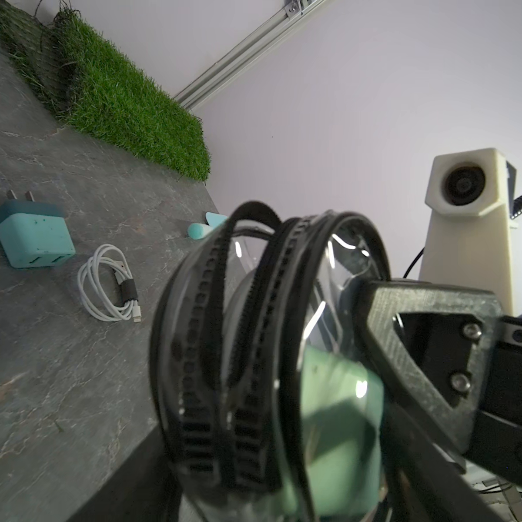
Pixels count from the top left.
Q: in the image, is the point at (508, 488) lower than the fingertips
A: Yes.
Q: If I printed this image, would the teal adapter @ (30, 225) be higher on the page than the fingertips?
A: Yes.
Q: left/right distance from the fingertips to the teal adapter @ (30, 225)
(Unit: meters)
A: Close to 0.193 m to the left.
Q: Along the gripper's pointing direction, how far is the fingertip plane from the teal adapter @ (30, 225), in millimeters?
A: Around 151 mm forward.
